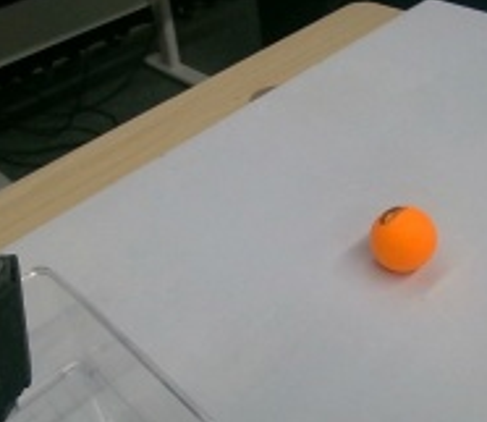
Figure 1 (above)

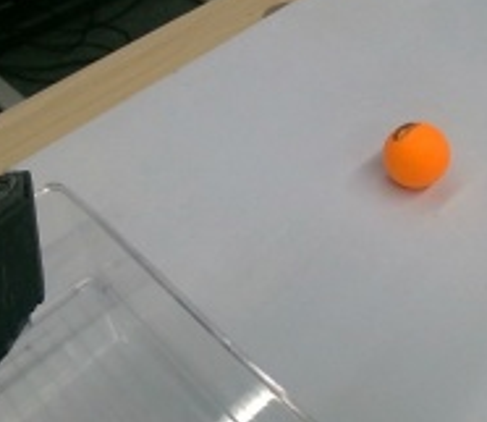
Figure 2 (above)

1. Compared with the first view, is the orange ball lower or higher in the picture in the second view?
higher
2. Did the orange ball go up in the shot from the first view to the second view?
yes
